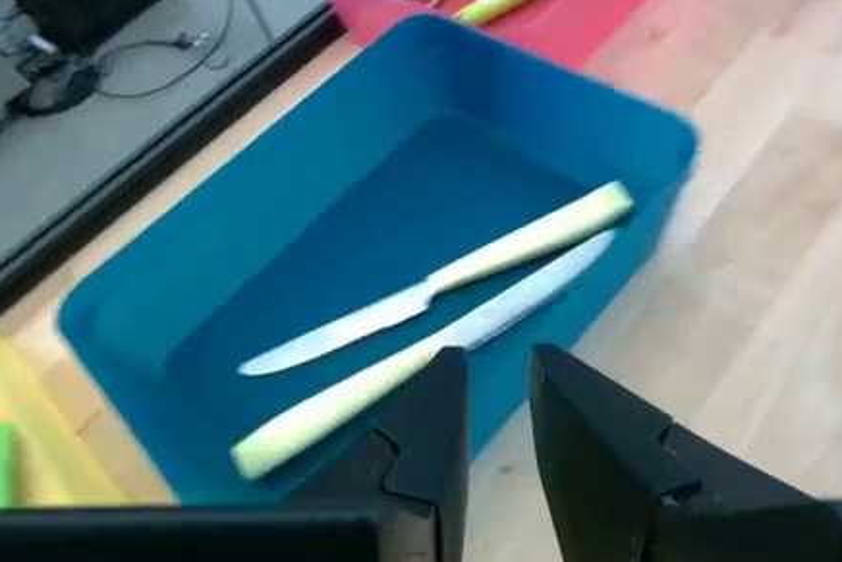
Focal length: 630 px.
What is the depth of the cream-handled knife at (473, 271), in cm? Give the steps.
Physical size ≈ 21.0 cm
Endpoints: (260, 376), (629, 195)
Size in pixels = √((629 - 260)² + (376 - 195)²) = 411 px
Depth = focal length × physical size / size in pixels = 630 × 21.0 / 411 = 32.2 cm
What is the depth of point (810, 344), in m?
0.274
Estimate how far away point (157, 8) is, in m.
2.247
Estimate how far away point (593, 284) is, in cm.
27.0
